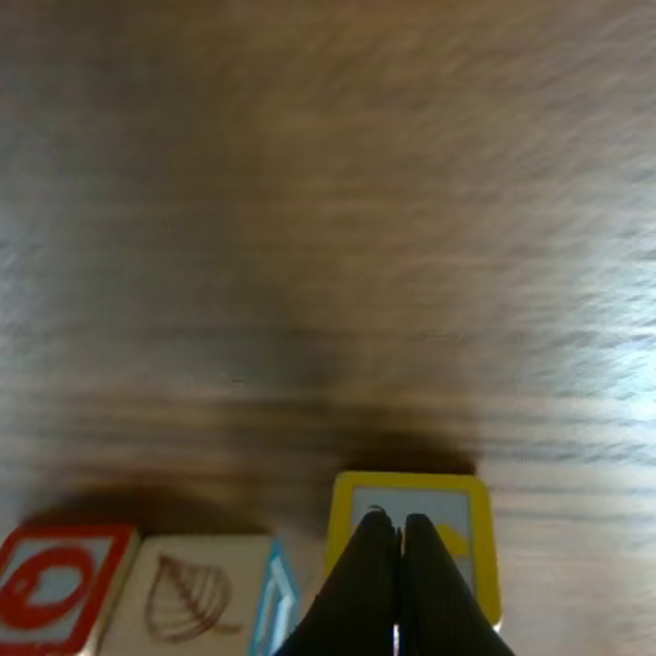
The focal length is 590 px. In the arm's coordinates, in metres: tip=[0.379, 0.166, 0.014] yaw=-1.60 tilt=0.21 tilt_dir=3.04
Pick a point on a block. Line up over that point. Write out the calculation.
Block: at (37, 611)
Going straight down, the gripper lands at: (395, 438)
Error right in the picture ≈ -0.071 m
Error up in the picture ≈ -0.030 m
Picture right, in the arm's axes = (cos(yaw), sin(yaw)) = (cos(-1.60), sin(-1.60)) = (-0.029, -1.000)
Picture up, in the arm's axes = (-sin(yaw), cos(yaw)) = (1.000, -0.029)
Move = error right · picture right + error up · picture up = -0.071 · (-0.029, -1.000) + (-0.030) · (1.000, -0.029) = (-0.028, 0.072) m
Target = tip + move = (0.379, 0.166) + (-0.028, 0.072) = (0.351, 0.238) m
Distance to move = √((-0.028)² + 0.072²) = 0.077 m
Lined up before the move (within 0.02 m)? 0.077 ≥ 0.02, so no
